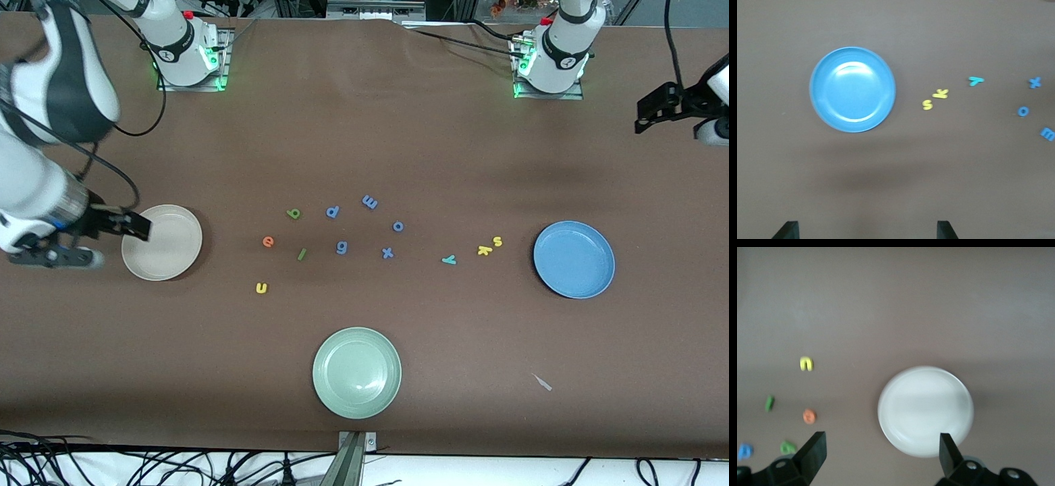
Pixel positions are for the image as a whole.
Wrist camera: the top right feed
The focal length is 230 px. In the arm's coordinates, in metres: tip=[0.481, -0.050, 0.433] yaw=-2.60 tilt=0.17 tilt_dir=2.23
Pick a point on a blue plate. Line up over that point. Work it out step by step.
Blue plate: at (852, 89)
Going straight down, the gripper lands at: (875, 118)
Error right in the image ≈ -0.054 m
Error up in the image ≈ 0.070 m
Image right, in the arm's axes = (cos(yaw), sin(yaw)) = (cos(-2.60), sin(-2.60)) = (-0.857, -0.516)
Image up, in the arm's axes = (-sin(yaw), cos(yaw)) = (0.516, -0.857)
Move = error right × image right + error up × image up = -0.054 × (-0.857, -0.516) + 0.070 × (0.516, -0.857) = (0.082, -0.032) m
Target = tip + move = (0.481, -0.050) + (0.082, -0.032) = (0.563, -0.082) m
Distance to move = √(0.082² + (-0.032)²) = 0.088 m
Already lined up (within 0.02 m)? 0.088 ≥ 0.02, so no
